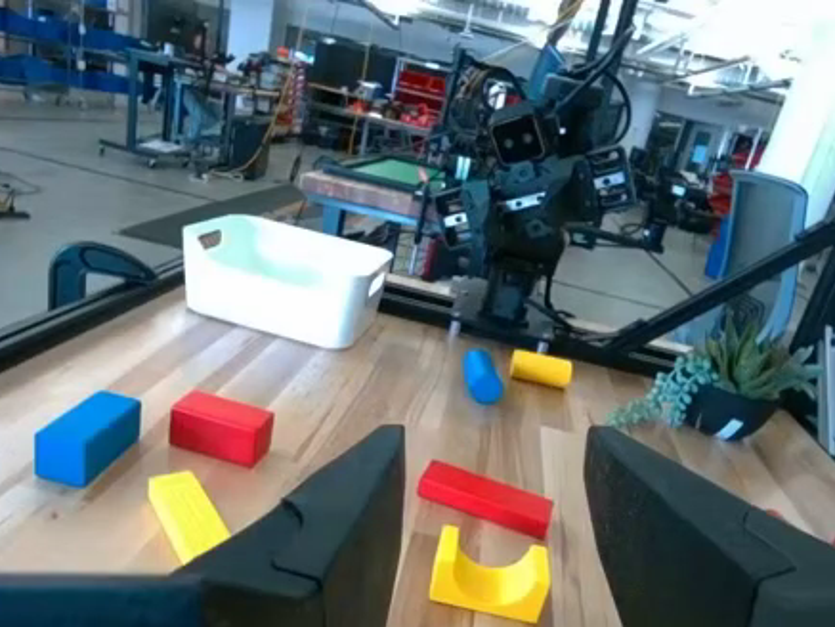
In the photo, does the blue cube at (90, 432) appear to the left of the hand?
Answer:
yes
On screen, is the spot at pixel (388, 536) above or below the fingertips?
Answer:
In the picture, the spot at pixel (388, 536) is below the fingertips.
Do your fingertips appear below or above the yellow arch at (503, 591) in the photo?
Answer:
The fingertips appear above the yellow arch at (503, 591) in the photo.
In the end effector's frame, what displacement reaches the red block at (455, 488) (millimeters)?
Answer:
The fingertips need to go 7 millimeters left, 175 millimeters down and 266 millimeters forward.
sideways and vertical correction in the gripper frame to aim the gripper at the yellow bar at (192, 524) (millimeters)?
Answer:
The sideways and vertical offset from the gripper's axis to the yellow bar at (192, 524) is 149 millimeters left and 146 millimeters down.
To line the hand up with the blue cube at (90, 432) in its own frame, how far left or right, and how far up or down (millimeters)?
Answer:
In the gripper's frame, pointing the fingers straight at the blue cube at (90, 432) calls for a shift of 221 millimeters left and 113 millimeters down.
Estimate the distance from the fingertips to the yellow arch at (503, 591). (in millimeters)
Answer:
Something like 261 millimeters.
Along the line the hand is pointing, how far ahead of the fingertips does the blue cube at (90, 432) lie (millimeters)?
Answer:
About 225 millimeters.
